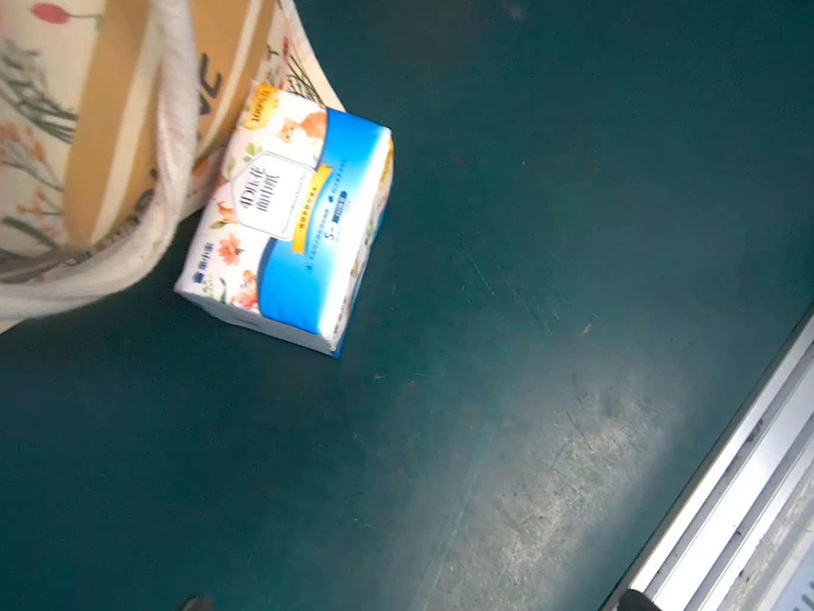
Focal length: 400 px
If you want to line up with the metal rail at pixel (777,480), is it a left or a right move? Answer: I'd say right.
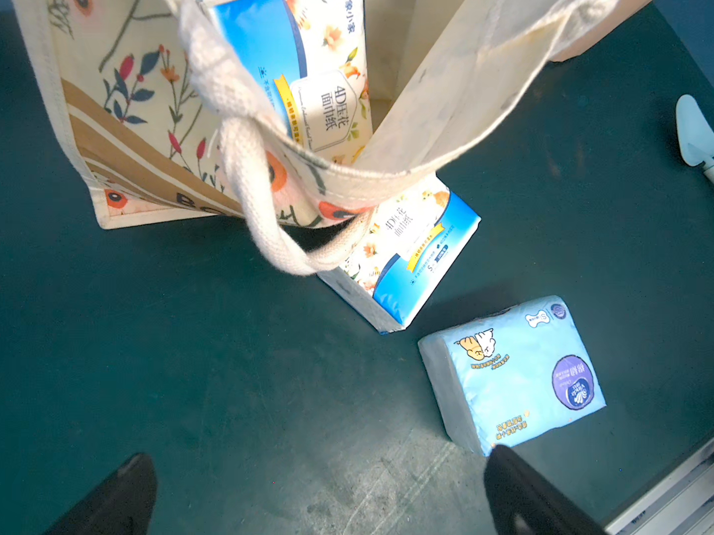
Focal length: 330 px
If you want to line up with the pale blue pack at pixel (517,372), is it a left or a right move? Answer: I'd say right.
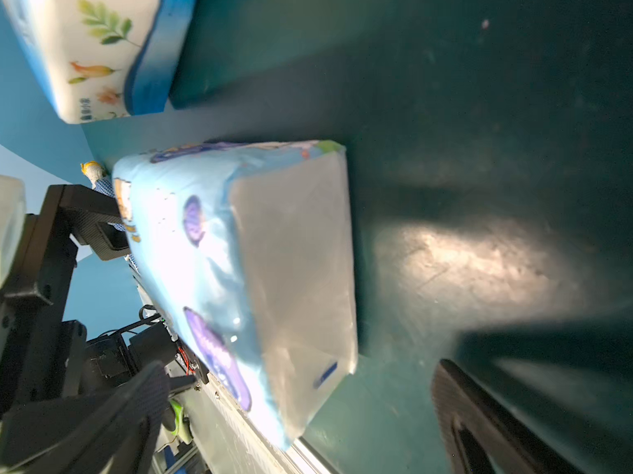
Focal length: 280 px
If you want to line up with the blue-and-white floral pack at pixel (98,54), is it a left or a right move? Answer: I'd say left.
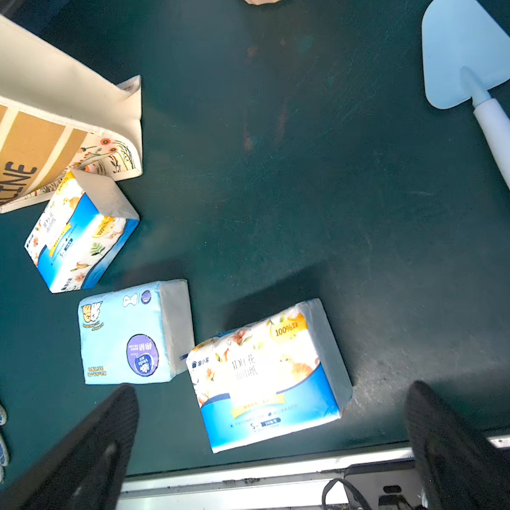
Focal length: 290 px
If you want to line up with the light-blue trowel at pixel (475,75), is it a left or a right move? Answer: I'd say right.
